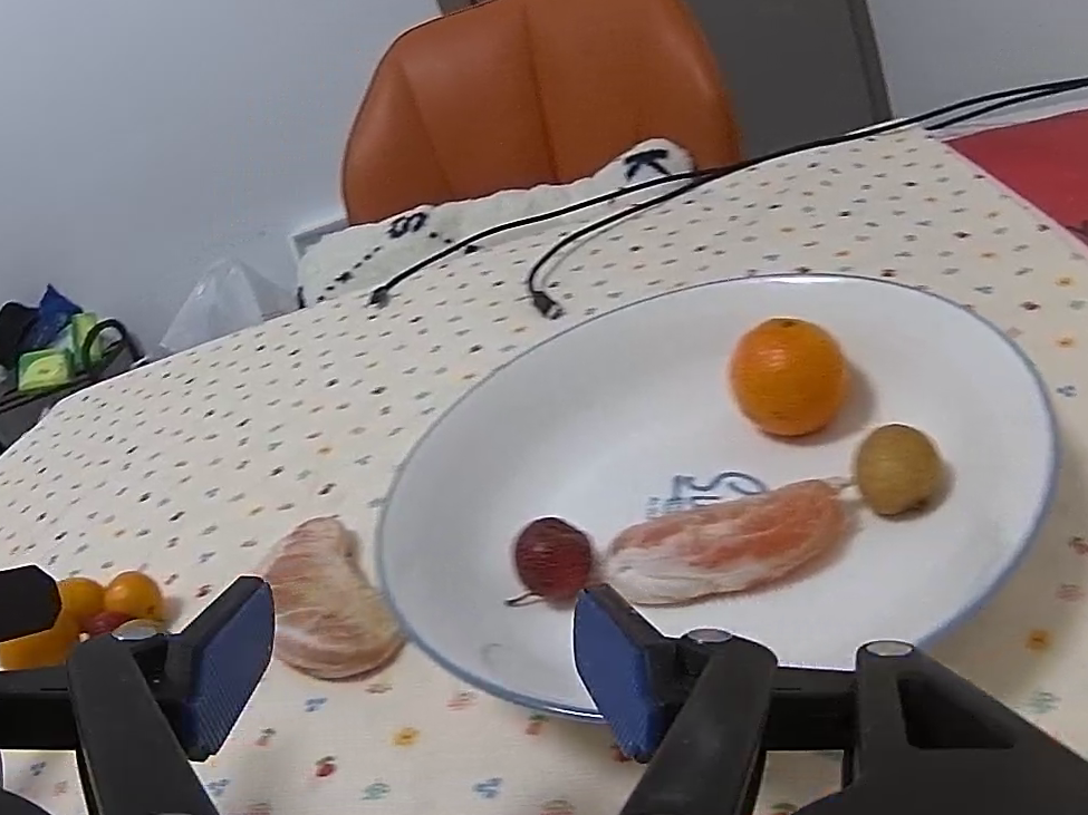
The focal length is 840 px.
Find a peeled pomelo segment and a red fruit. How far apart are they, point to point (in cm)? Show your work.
Peeled pomelo segment: at (745, 544), depth ≈ 21.0 cm
Red fruit: at (554, 559), depth ≈ 23.5 cm
Offset in the image plane ≈ 4.9 cm
Depth offset = 23.5 - 21.0 = 2.5 cm
Total distance = √(offset in the image plane² + depth offset²) = √(4.9² + 2.5²) = 5.5 cm
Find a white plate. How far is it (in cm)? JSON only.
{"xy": [585, 433], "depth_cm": 30.7}
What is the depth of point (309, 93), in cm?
171.9
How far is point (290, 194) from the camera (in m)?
1.835
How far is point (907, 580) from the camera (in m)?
0.193
